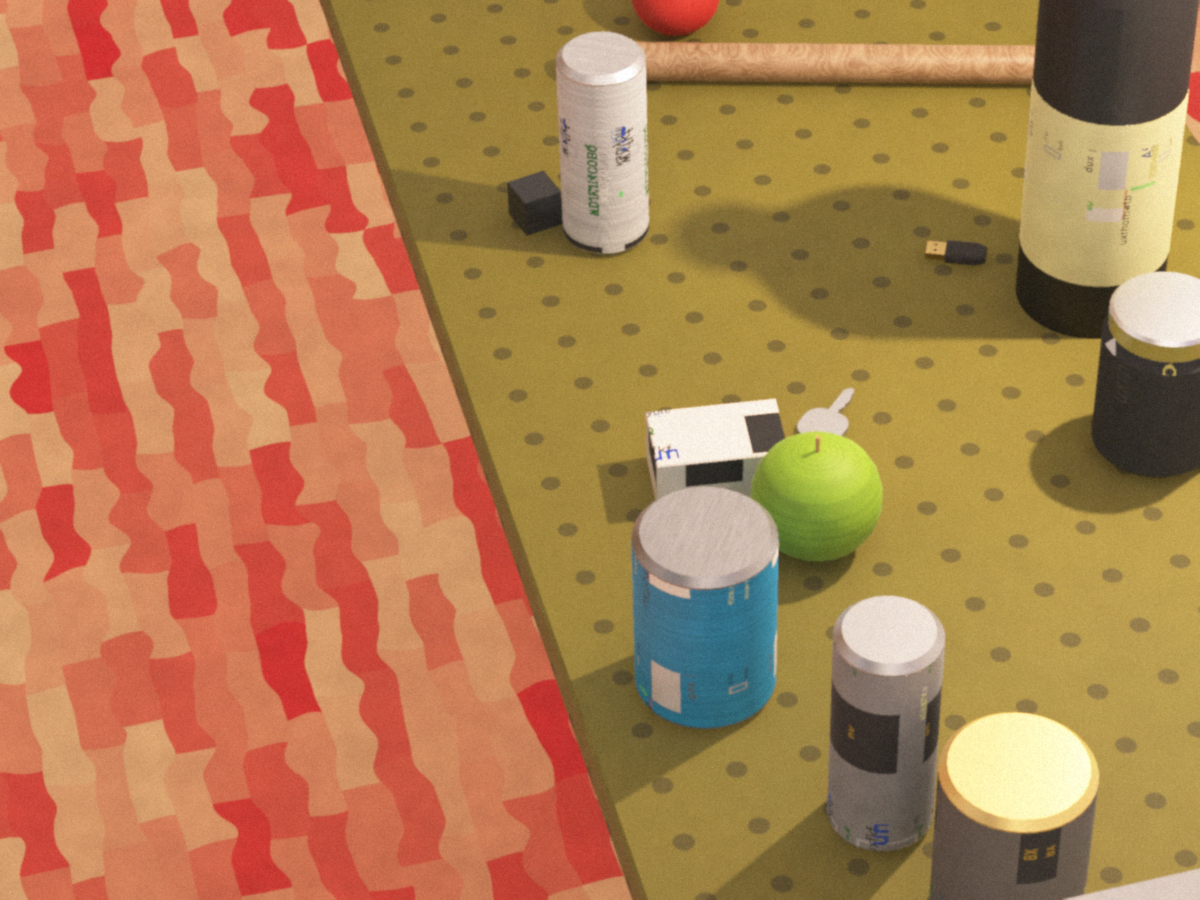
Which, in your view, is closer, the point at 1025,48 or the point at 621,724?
the point at 621,724

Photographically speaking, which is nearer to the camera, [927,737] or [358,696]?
[927,737]

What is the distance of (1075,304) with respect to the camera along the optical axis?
1811 millimetres

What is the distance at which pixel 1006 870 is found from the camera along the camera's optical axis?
4.679 ft

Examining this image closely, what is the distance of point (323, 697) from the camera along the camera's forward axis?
2759 mm

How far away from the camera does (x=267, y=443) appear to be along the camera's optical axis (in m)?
3.013

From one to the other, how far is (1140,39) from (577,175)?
1.176 feet

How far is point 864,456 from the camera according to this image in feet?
5.481

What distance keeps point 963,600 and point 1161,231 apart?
0.274 meters

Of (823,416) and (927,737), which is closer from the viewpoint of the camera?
(927,737)

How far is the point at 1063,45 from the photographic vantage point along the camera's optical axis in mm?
1704

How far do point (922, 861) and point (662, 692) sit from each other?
0.528 feet

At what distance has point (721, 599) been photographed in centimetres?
153.5

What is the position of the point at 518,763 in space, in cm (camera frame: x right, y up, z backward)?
(-7.1, -27.3, -269.4)

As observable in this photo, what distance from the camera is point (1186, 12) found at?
5.538 ft

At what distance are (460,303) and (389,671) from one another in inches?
37.96

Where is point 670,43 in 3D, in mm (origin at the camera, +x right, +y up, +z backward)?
(46, 266, -2020)
